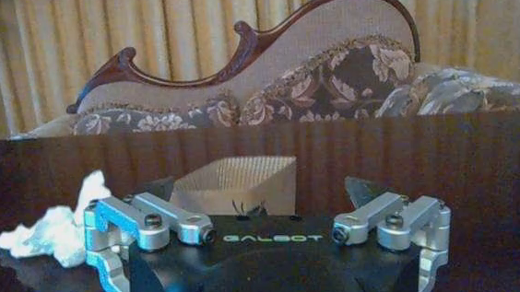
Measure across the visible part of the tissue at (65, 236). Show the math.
True span ≈ 4.5 cm
Edge pixels: (48, 208), (82, 262)
Span in the image = sqrt((82 - 48)^2 + (262 - 208)^2) = 64 px
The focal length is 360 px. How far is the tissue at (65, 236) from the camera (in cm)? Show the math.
Distance from the camera = focal length * true span / span in the image = 360 * 4.5 / 64 = 25.3 cm
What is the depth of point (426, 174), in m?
0.345
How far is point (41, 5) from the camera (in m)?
2.227
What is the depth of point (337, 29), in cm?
159.3
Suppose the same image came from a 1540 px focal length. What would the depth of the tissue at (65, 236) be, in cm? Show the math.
Distance from the camera = focal length * true span / span in the image = 1540 * 4.5 / 64 = 108.3 cm
